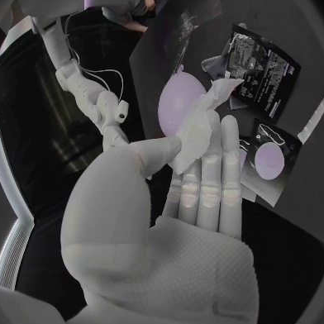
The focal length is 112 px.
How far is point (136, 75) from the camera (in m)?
0.633
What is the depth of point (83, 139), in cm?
102.1
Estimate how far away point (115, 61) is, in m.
1.006
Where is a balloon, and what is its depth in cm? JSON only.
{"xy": [178, 103], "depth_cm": 25.2}
